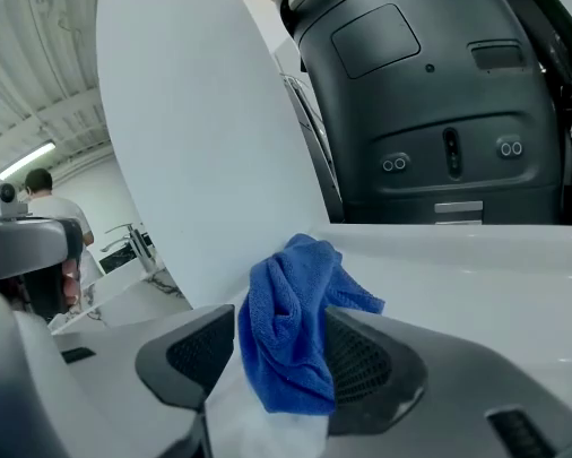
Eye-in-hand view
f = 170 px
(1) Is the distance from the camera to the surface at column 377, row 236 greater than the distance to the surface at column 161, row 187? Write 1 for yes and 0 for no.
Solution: 1
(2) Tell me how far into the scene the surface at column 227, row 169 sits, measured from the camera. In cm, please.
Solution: 17.2 centimeters
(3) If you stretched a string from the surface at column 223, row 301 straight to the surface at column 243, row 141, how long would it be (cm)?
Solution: 18.4 centimeters
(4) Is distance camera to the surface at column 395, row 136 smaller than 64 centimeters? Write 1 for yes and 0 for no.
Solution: 1
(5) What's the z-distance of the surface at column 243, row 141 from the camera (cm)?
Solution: 18.2 centimeters
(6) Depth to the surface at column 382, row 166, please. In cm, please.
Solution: 33.1 centimeters
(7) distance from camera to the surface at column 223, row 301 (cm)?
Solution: 17.6 centimeters
